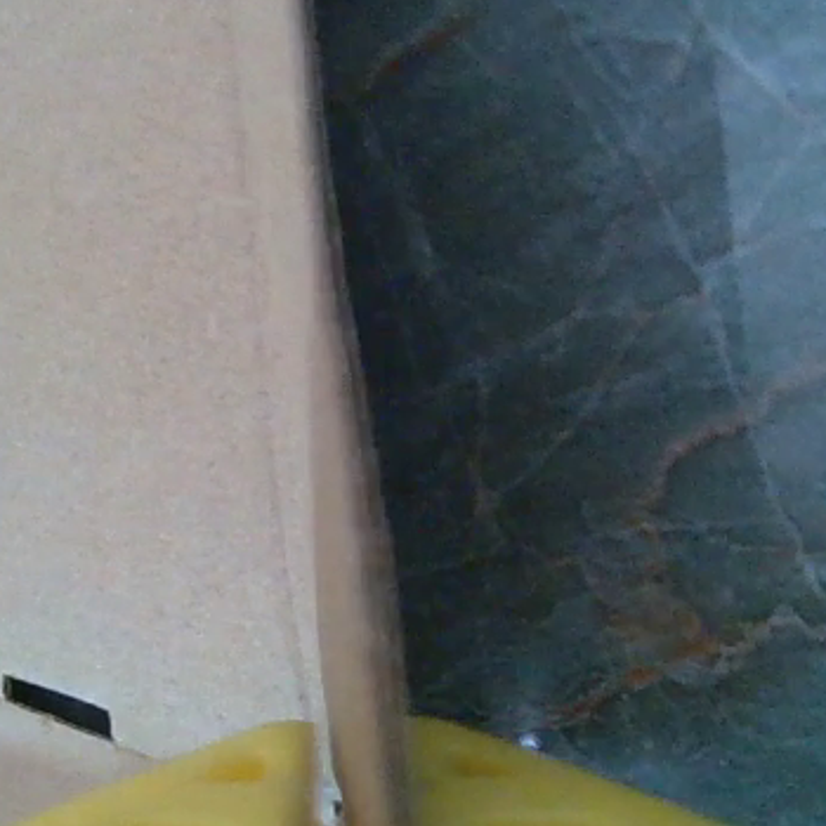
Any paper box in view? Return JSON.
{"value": true}
